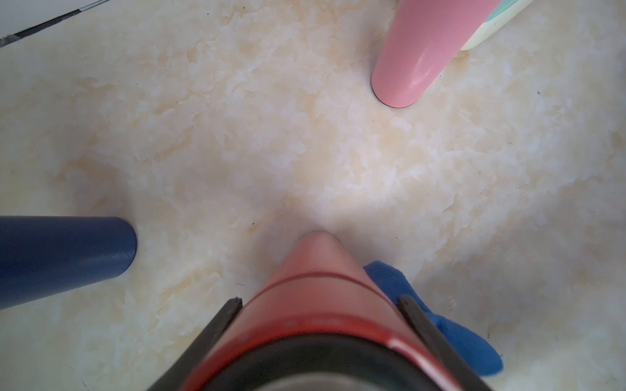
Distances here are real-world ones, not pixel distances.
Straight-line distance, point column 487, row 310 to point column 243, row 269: 270mm.
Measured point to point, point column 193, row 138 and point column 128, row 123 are 81mm apart.
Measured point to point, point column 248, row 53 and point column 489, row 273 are 370mm apart.
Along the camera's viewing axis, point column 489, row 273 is 248mm out.
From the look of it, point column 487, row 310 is 246mm from the camera.
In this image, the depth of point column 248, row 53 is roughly 272mm.
